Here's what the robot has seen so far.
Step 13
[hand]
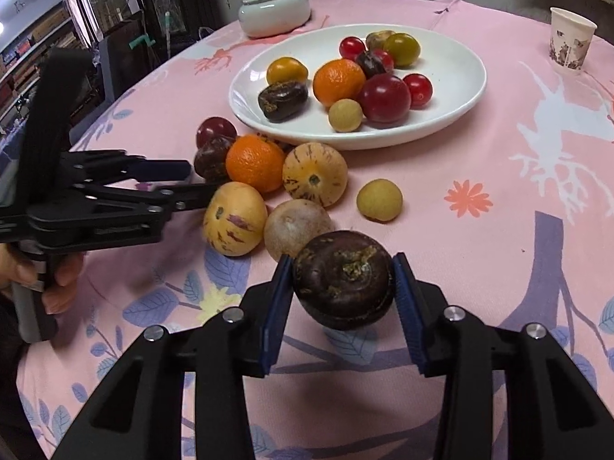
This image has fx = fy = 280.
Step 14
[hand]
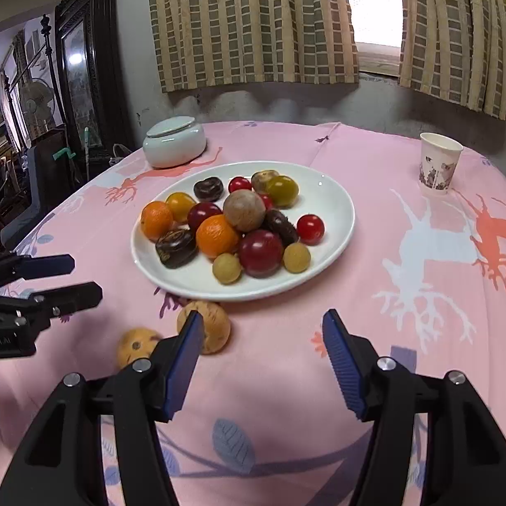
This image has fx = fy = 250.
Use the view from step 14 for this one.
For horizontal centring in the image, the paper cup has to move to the left.
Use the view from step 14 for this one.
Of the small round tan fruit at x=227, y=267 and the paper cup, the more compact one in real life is the small round tan fruit.
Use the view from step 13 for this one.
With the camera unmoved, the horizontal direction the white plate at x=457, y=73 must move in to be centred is left.
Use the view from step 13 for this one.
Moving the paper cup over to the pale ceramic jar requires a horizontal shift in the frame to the left.
